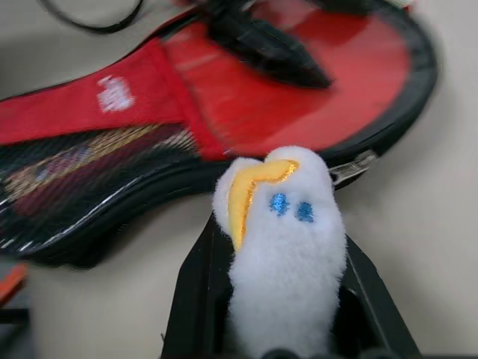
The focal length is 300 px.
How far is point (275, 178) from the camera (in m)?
0.07
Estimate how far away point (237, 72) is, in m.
0.16
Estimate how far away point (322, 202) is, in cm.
6.6
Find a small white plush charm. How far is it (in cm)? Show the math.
Pixel: (281, 224)
Edge pixels: (233, 261), (345, 245)
Apparent size = √((345 − 233)² + (261 − 245)²) = 113 px
True size ≈ 2.5 cm
Depth = focal length × true size / apparent size = 300 × 2.5 / 113 = 6.6 cm
